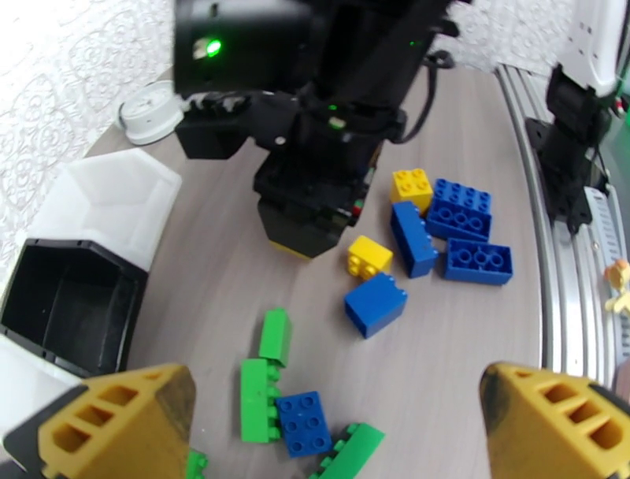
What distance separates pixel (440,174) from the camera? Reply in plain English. The depth of pixel (440,174) is 14.2 inches.
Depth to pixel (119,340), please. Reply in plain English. Pixel (119,340) lies at roughly 8.9 inches from the camera.
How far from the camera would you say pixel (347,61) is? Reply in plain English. The distance from the camera to pixel (347,61) is 5.3 inches.
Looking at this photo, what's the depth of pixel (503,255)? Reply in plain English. In this image, the depth of pixel (503,255) is roughly 10.9 inches.
